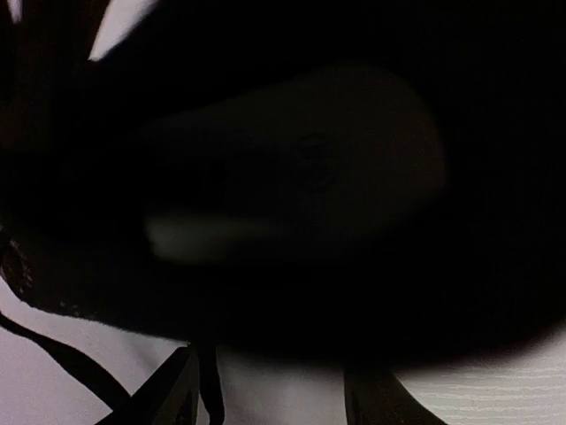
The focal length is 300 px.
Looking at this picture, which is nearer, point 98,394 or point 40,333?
point 98,394

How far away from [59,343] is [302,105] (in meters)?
0.233

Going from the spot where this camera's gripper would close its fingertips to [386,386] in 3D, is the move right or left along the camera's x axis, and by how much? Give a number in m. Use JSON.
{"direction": "right", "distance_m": 0.029}

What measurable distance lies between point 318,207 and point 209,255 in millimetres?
55

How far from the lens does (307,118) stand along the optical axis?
0.430 ft

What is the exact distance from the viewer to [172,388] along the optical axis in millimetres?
70

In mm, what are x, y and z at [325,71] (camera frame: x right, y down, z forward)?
(23, -63, 129)

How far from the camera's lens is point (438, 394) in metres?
0.098

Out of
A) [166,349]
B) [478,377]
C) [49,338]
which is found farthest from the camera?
[49,338]

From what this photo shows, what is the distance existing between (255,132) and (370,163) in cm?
5.5

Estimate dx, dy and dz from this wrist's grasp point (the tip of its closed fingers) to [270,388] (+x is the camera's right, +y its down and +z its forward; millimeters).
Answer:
(-3, 32, 28)

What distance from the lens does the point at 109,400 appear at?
0.476 feet

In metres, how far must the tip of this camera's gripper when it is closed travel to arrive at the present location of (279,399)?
0.044

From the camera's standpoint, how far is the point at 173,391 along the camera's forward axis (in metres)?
0.071

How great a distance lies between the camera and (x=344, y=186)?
12.6 cm

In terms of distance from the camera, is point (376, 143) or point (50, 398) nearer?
point (376, 143)

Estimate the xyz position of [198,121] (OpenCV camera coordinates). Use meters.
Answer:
(-0.038, -0.043, 0.143)

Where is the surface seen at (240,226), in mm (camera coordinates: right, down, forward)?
(-16, 9, 136)

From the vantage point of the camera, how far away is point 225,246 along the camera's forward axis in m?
0.136

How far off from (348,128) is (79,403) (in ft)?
0.808

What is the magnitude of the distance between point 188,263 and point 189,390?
64 millimetres

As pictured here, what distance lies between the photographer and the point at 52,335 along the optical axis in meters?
0.175

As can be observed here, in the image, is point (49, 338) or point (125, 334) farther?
point (49, 338)

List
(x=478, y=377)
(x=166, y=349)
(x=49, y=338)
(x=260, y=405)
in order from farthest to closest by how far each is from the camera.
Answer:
(x=49, y=338)
(x=166, y=349)
(x=260, y=405)
(x=478, y=377)

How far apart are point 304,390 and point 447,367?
0.063 meters

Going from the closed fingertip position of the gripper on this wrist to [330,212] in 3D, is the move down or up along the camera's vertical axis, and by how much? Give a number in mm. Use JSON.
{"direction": "up", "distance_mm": 49}

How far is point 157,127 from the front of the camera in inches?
5.72
